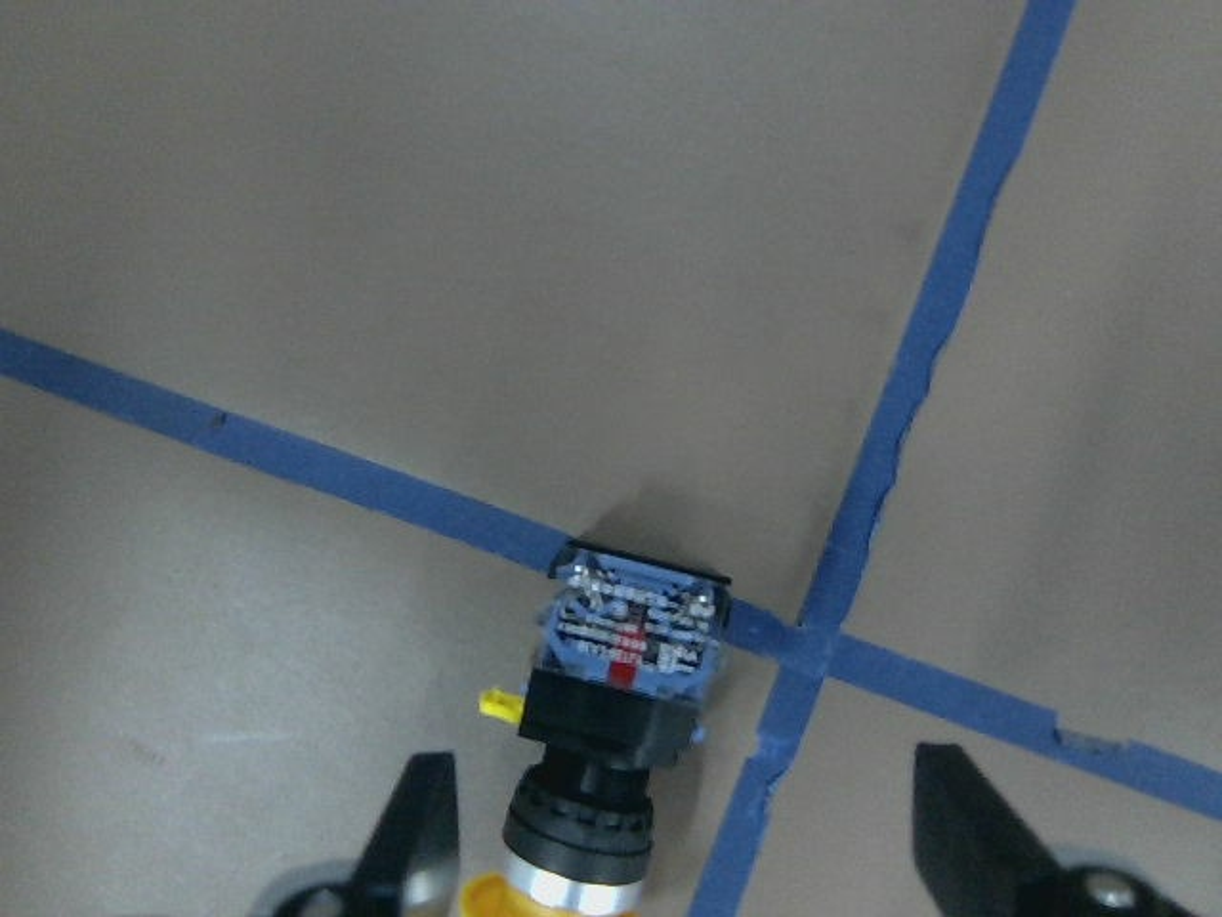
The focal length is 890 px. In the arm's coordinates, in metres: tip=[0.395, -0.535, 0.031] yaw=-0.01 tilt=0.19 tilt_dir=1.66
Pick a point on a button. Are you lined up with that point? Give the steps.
Button: at (627, 650)
Spot straight below the gripper: (679, 772)
Offset right in the picture ≈ -0.010 m
Offset up in the picture ≈ 0.023 m
Picture right, in the arm's axes = (cos(yaw), sin(yaw)) = (cos(-0.01), sin(-0.01)) = (1.000, -0.010)
Picture up, in the arm's axes = (-sin(yaw), cos(yaw)) = (0.010, 1.000)
Move = offset right · picture right + offset up · picture up = -0.010 · (1.000, -0.010) + 0.023 · (0.010, 1.000) = (-0.010, 0.023) m
Target = tip + move = (0.395, -0.535) + (-0.010, 0.023) = (0.385, -0.512) m
Length of the move = √((-0.010)² + 0.023²) = 0.025 m
Lined up (within 0.02 m)? 0.025 ≥ 0.02, so no
